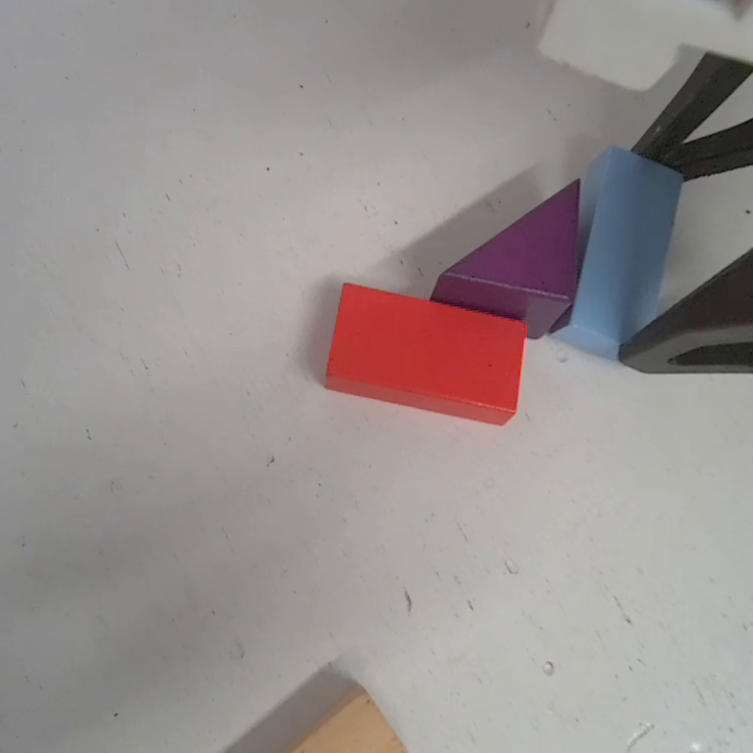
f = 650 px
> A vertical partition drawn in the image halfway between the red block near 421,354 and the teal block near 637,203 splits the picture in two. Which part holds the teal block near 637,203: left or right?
Right
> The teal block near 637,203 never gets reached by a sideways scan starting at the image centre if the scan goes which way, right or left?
Left
